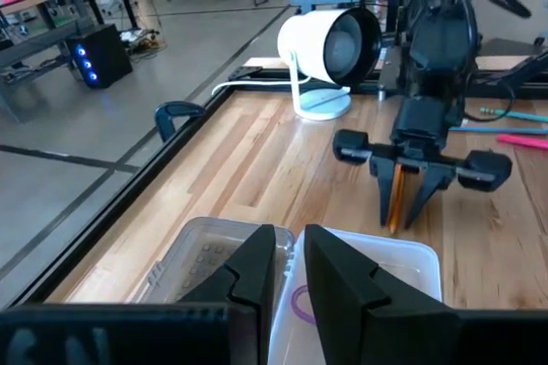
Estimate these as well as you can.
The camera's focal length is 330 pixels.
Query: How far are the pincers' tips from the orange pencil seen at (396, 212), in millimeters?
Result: 311 millimeters.
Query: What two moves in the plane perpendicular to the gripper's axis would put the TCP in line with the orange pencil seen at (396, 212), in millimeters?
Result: 144 millimeters to the right; 106 millimeters down.
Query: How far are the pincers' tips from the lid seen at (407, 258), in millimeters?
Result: 253 millimeters.
